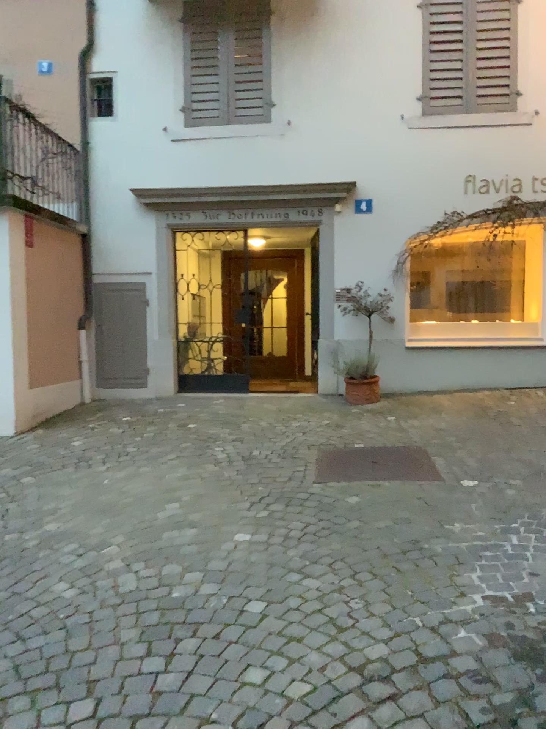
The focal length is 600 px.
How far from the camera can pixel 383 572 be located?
106 inches

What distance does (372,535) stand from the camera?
312 cm

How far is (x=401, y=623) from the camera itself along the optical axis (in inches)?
89.4

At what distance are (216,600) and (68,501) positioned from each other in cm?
170

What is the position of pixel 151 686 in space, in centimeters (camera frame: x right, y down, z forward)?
(-42, 113, 208)

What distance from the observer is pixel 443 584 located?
2.54m

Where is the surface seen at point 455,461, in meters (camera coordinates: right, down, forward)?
(1.26, 0.72, 4.18)

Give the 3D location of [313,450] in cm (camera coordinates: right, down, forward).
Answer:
(32, 73, 472)

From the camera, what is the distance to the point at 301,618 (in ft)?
7.85

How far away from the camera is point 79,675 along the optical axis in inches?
86.2

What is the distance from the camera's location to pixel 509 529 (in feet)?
9.91

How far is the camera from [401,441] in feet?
15.6

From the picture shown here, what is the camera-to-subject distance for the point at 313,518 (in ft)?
11.2

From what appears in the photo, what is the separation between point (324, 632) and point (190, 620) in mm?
558

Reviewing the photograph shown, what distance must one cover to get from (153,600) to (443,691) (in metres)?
1.30

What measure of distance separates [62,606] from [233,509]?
1.19 metres
